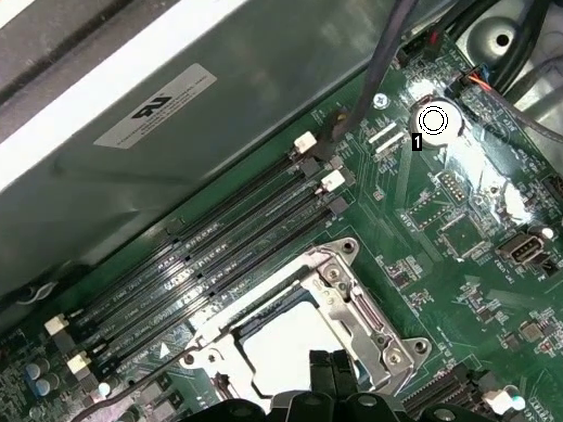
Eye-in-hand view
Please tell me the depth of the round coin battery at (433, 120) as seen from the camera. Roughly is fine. about 8 in
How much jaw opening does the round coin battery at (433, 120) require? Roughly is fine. about 1 in
